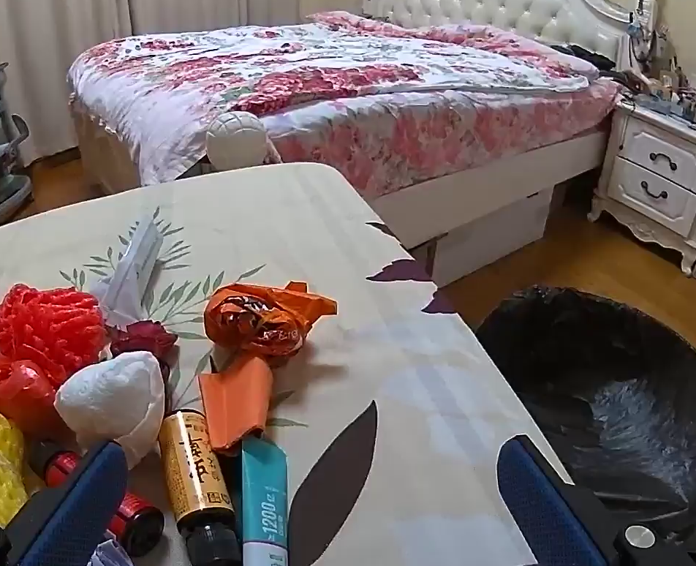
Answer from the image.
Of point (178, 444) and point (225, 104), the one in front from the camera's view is point (178, 444).
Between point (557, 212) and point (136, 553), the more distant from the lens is point (557, 212).
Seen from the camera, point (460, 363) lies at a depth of 24.3 centimeters.
